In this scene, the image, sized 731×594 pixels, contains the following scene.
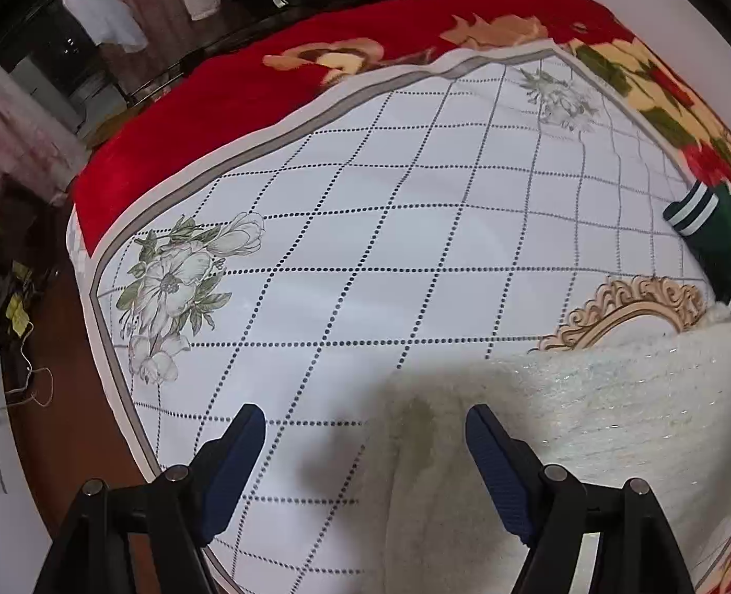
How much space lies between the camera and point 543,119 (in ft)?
0.982

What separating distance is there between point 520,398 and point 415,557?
0.131m

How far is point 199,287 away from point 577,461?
327 millimetres

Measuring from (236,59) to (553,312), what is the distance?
509 millimetres

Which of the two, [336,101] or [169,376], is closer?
[169,376]

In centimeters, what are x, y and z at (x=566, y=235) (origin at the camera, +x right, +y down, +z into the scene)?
(18.3, -5.9, 24.8)

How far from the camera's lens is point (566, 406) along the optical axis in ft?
0.615

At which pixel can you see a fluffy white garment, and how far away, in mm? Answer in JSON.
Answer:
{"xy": [544, 437], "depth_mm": 183}

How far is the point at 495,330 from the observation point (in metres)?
0.224

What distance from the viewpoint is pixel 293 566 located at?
166 millimetres

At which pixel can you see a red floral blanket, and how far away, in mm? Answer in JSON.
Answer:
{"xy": [215, 102], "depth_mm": 319}

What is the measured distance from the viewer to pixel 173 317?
228 millimetres

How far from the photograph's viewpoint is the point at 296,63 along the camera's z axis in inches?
12.64

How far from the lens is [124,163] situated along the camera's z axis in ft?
0.958

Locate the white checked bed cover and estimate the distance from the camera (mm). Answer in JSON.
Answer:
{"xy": [361, 258], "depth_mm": 246}

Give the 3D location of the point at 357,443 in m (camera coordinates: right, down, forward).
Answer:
(-0.005, 0.098, 0.198)

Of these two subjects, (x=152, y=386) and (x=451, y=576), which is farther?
(x=152, y=386)

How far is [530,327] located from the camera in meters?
0.223

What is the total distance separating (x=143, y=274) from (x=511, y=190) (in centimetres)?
34.9

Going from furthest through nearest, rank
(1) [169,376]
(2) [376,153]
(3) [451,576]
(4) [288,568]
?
(2) [376,153]
(1) [169,376]
(4) [288,568]
(3) [451,576]
